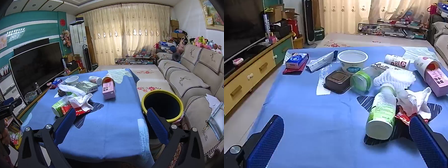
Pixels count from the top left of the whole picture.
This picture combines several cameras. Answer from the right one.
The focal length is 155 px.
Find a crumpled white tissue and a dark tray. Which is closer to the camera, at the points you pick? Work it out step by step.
Crumpled white tissue: pixel (415, 100), depth ≈ 32.7 cm
Dark tray: pixel (337, 81), depth ≈ 45.2 cm
Comparison: 32.7 < 45.2
Answer: crumpled white tissue
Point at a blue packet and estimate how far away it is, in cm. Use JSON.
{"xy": [296, 61], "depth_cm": 55.8}
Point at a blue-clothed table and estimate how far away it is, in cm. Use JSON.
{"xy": [321, 148], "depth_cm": 29.9}
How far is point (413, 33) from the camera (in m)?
2.539
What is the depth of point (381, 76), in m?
0.425
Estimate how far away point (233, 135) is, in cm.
105.3
